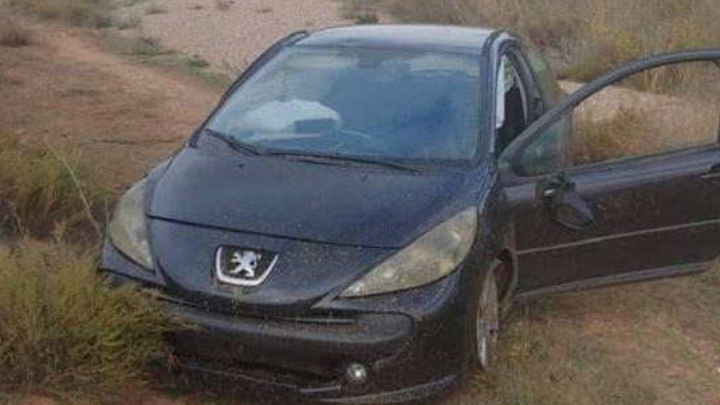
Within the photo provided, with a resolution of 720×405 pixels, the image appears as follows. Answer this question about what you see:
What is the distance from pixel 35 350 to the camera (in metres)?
3.54

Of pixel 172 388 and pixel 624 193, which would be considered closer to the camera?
pixel 172 388

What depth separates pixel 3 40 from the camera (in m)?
15.1

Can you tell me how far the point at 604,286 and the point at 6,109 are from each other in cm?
693

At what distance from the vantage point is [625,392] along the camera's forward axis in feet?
13.9

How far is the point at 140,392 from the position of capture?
3811mm

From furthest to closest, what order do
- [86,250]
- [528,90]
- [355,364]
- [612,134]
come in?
[612,134] → [528,90] → [86,250] → [355,364]

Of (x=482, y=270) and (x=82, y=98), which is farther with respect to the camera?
(x=82, y=98)

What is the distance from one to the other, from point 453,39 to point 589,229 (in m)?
1.29

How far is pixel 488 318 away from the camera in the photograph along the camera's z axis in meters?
4.16

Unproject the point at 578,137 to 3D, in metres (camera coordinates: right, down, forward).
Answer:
(1.51, -0.45, 6.81)

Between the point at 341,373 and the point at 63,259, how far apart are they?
1214 mm

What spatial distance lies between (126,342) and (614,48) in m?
9.67

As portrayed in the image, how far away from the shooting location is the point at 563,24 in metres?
14.1

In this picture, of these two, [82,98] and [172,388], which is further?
[82,98]

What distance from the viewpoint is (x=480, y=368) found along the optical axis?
4.07m

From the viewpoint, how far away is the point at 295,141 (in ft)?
15.1

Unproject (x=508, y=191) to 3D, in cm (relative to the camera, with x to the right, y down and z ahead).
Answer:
(66, -5, 435)

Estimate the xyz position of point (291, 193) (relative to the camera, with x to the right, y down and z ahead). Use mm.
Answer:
(-282, -36, 4040)

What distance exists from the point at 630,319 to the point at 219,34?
46.1ft

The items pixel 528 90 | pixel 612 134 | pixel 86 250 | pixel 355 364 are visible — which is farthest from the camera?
pixel 612 134

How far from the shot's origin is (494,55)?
5.01m

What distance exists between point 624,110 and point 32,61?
9.48 meters
